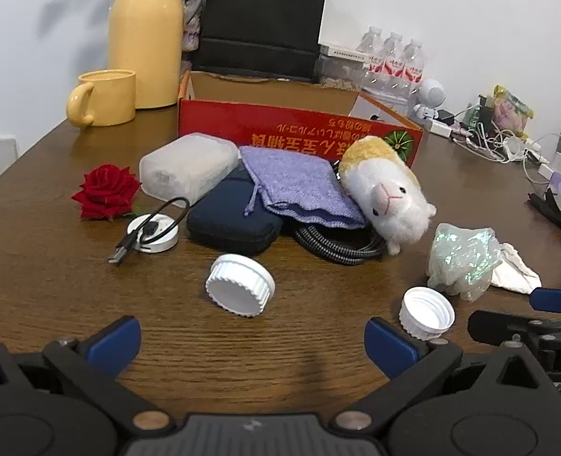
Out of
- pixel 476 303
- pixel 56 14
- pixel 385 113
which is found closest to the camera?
pixel 476 303

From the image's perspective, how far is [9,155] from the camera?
778 mm

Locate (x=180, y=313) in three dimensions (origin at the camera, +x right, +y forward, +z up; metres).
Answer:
(-0.061, 0.202, -0.053)

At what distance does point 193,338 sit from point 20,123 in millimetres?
955

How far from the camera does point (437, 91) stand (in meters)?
0.81

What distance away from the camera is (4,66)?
64.0 centimetres

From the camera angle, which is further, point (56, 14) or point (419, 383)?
point (56, 14)

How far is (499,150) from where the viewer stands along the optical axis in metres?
0.83

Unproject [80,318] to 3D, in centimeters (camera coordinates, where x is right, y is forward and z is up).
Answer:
(-12.1, 18.0, -5.5)

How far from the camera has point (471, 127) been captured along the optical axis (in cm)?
90.1

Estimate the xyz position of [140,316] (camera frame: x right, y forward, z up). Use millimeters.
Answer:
(-85, 193, -54)

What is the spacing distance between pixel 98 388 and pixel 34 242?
22.6 centimetres

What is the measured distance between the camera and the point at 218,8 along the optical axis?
61.0cm

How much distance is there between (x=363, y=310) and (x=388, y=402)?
17.1 cm

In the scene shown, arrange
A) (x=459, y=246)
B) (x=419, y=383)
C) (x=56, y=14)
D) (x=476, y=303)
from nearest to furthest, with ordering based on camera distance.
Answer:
(x=419, y=383), (x=459, y=246), (x=476, y=303), (x=56, y=14)

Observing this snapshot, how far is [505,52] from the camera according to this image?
2.637 feet

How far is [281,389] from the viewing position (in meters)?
0.17

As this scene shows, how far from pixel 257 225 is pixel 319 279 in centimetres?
6.1

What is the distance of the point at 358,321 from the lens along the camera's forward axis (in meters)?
0.22

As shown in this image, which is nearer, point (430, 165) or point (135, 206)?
point (135, 206)

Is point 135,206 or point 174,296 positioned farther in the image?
point 135,206

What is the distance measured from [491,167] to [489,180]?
0.13 m

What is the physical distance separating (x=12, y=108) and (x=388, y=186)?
1.00 metres
